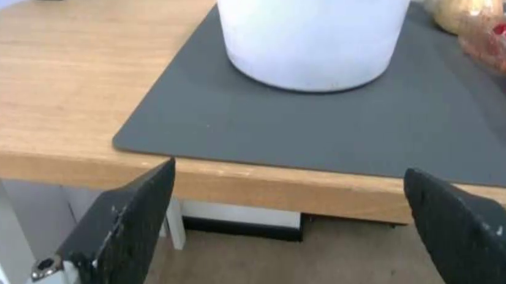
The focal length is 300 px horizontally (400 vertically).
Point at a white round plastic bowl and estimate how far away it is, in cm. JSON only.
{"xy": [312, 24], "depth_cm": 25.3}
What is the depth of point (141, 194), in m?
0.099
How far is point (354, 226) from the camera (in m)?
1.245
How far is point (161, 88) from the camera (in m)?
0.304
